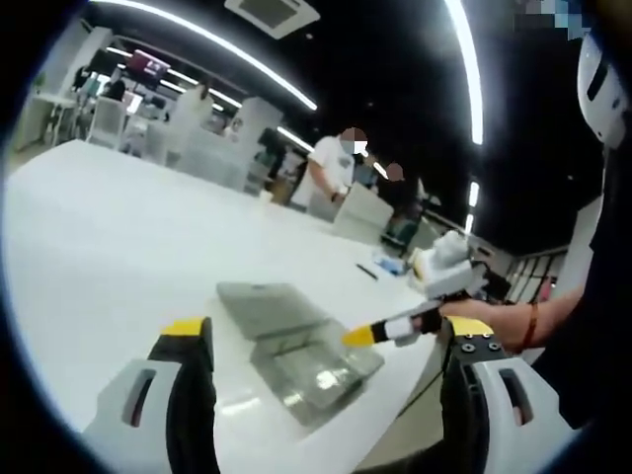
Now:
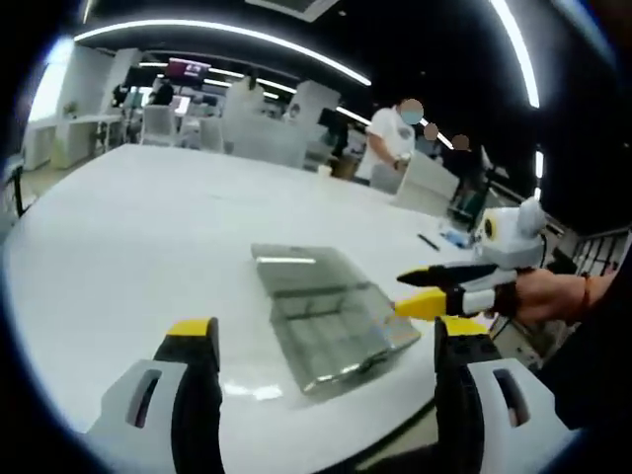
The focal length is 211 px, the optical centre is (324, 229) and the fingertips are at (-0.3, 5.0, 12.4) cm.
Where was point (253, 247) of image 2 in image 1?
[219, 286]
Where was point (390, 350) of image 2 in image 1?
[360, 376]
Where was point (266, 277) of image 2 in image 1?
[239, 318]
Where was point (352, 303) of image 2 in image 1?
[317, 338]
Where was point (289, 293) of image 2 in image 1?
[267, 335]
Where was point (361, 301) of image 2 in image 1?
[325, 335]
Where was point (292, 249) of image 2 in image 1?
[254, 287]
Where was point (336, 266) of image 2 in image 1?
[299, 305]
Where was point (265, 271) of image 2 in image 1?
[235, 311]
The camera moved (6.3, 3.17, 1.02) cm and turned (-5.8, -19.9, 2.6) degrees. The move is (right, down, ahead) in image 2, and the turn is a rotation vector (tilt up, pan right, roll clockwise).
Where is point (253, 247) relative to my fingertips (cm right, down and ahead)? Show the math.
In image 1: (219, 286)
Lens distortion: too large to triangulate
Depth by eye ≈ 31.6 cm
Right of the camera ≈ -11.2 cm
Down from the camera ≈ 2.8 cm
Offset = (right, down, depth) - fingertips = (-11.2, 2.8, 31.6) - (-0.3, 5.0, 12.4) = (-10.9, -2.2, 19.2) cm
Would the fingertips close on that exact spot? no
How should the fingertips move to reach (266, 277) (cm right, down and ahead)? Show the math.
In image 1: (239, 318)
Lens distortion: too large to triangulate
Depth by eye ≈ 26.6 cm
Right of the camera ≈ -7.8 cm
Down from the camera ≈ 6.4 cm
Offset = (right, down, depth) - fingertips = (-7.8, 6.4, 26.6) - (-0.3, 5.0, 12.4) = (-7.5, 1.4, 14.2) cm
Would the fingertips close on that exact spot? no
